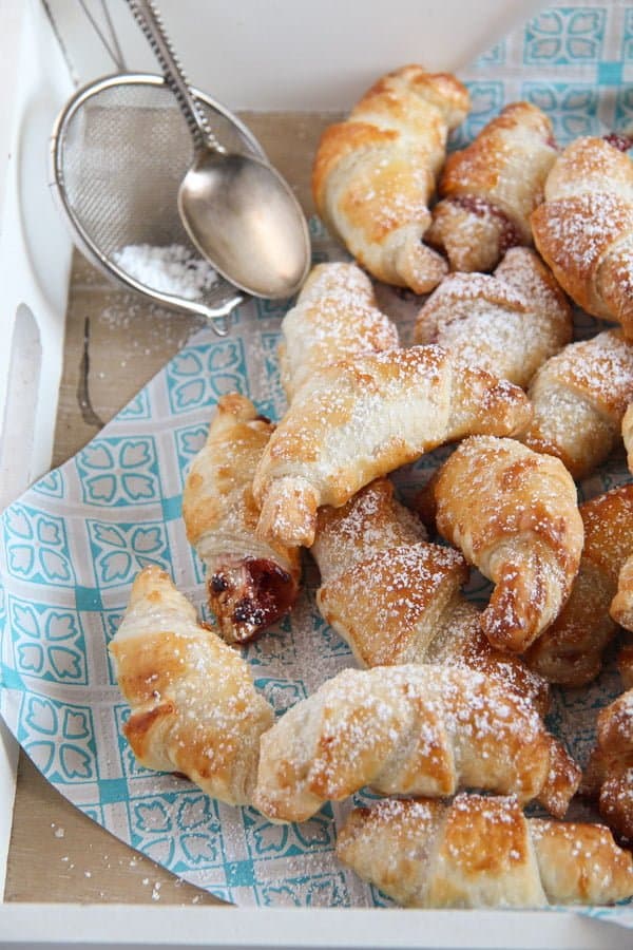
**Question:** How wide do my fingers need to spread to hold the fine mesh sieve (cm)?
**Answer:** 9.0 cm.

**Question:** Estimate the distance that separates the spoon bowl at pixel (x=246, y=223) and the fine mesh sieve at pixel (x=137, y=176). I need it in cm.
**Answer:** 4.4 cm.

**Question:** how far the jam-filled pastry at pixel (x=408, y=743) from the sieve metal rim at pixel (x=78, y=228)
I need it in cm.
**Answer:** 19.7 cm.

**Question:** How wide is the spoon bowl, so I know how far to open the claw (cm)?
**Answer:** 3.4 cm.

**Question:** Is the sieve metal rim's width under 20 cm? Yes or no?
**Answer:** Yes.

